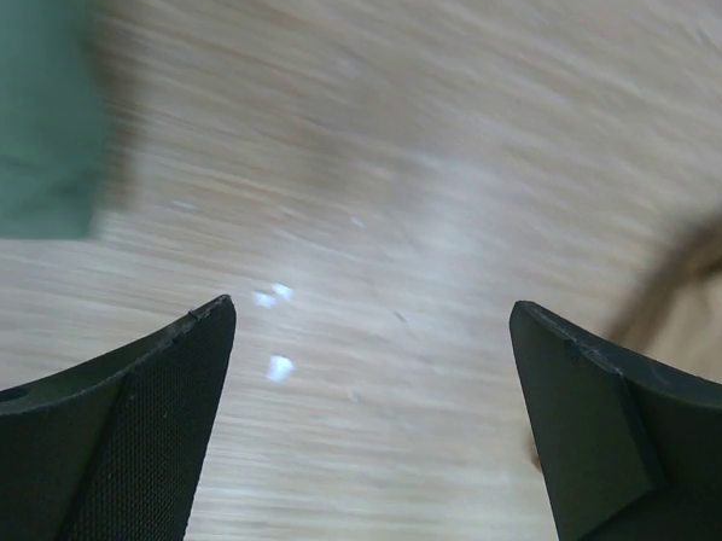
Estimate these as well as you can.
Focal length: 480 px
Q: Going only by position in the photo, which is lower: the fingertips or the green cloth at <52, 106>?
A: the fingertips
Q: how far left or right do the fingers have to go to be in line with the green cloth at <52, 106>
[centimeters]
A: left 11.5 cm
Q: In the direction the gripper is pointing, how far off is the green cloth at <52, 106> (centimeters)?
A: about 6.6 cm
